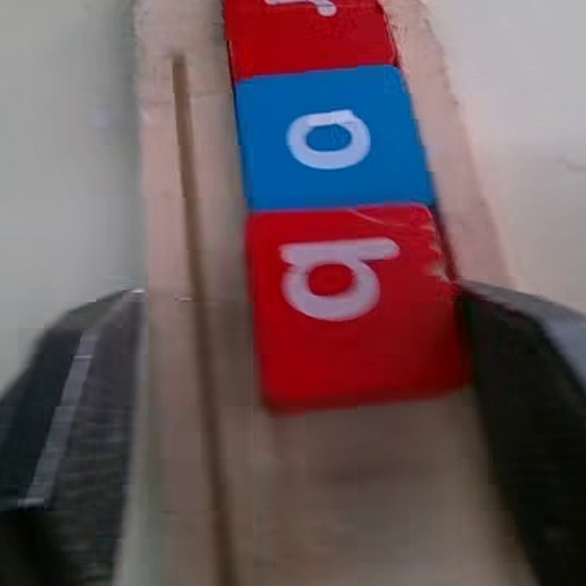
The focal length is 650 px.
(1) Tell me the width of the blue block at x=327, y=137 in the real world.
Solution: approx. 1.2 inches
